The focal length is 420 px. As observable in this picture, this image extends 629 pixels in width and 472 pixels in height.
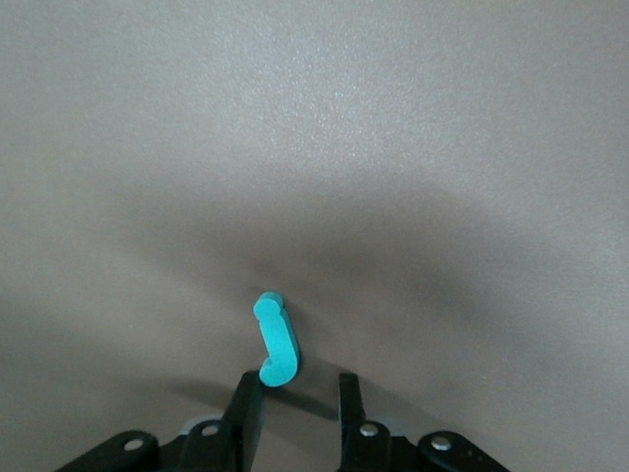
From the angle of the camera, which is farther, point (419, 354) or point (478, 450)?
point (419, 354)

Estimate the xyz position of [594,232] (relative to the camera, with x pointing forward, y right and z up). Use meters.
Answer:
(0.144, 0.100, 0.001)

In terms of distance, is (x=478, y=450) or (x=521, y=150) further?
(x=521, y=150)

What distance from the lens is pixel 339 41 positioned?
13.9 cm

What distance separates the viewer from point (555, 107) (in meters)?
0.138

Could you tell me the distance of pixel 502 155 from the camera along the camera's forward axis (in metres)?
0.141

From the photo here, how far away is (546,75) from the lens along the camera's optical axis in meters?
0.137

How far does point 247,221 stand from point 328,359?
0.198ft

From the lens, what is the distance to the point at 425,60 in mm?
138

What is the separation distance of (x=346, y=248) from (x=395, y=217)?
0.021 metres

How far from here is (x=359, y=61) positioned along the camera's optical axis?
14.0cm

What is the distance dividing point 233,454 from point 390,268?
0.258ft

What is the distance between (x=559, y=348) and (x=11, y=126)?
0.216 meters

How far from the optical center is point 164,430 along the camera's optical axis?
0.543ft

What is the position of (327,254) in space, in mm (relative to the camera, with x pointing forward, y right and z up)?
(151, 5, -7)

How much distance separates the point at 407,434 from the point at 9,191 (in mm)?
176

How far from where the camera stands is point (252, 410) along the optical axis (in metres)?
0.142

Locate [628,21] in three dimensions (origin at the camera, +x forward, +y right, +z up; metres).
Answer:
(0.133, 0.102, 0.070)

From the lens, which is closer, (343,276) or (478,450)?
(478,450)

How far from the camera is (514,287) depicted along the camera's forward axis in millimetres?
148

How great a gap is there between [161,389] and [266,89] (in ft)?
0.396
